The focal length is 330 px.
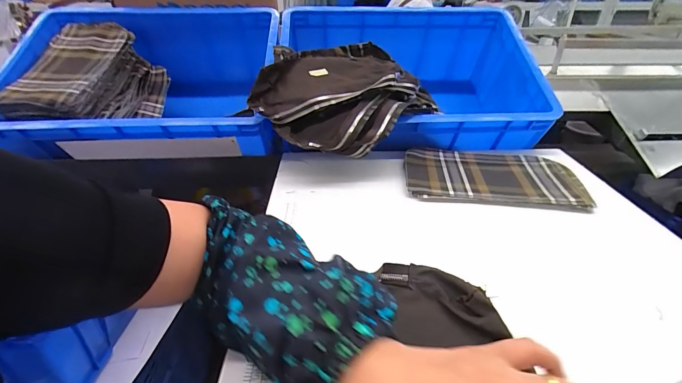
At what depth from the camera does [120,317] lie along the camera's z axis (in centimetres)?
67.2

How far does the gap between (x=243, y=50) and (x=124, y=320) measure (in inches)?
25.22

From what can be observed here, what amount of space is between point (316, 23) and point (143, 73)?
0.40 metres

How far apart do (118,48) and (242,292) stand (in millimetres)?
638

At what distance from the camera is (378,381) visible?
0.19 m

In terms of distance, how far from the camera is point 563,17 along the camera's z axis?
2.08 meters

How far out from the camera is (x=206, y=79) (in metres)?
0.84

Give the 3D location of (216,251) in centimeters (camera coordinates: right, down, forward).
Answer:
(-11.1, 5.3, 29.5)

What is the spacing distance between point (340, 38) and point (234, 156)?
0.40m

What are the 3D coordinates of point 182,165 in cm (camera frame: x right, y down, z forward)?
(-30.5, -5.1, 63.9)

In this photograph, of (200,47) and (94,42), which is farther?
(200,47)

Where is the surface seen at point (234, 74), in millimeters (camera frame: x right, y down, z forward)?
(-265, -291, 823)

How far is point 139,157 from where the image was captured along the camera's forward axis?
0.60 metres

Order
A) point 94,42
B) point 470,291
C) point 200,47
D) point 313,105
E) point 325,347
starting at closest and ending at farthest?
point 325,347
point 470,291
point 313,105
point 94,42
point 200,47

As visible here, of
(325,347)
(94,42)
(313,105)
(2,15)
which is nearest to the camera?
(325,347)

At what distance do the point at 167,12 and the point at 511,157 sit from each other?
788 mm

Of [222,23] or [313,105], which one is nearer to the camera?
[313,105]

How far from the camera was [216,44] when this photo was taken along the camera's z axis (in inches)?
30.62

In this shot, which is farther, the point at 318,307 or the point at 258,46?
the point at 258,46

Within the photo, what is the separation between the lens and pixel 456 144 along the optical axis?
65.1cm

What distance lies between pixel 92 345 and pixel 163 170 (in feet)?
1.11

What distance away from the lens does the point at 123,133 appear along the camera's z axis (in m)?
0.57

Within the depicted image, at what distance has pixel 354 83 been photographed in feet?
1.85
